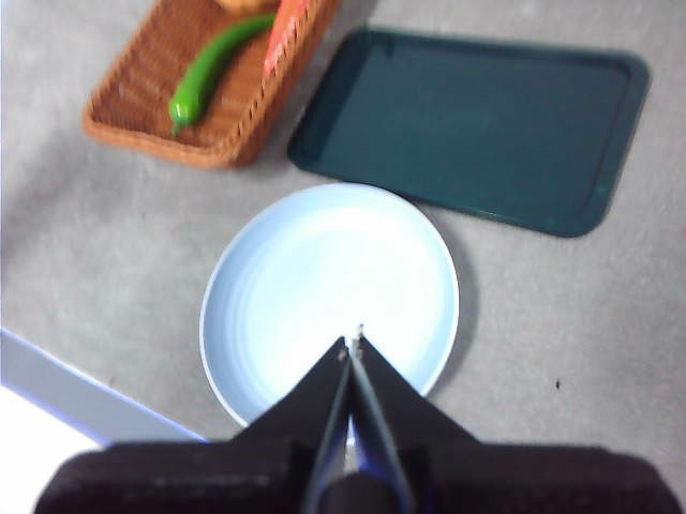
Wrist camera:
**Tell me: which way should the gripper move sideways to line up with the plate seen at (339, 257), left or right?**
left

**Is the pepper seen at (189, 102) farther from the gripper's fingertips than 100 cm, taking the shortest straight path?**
no

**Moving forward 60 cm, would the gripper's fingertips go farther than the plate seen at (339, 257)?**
yes

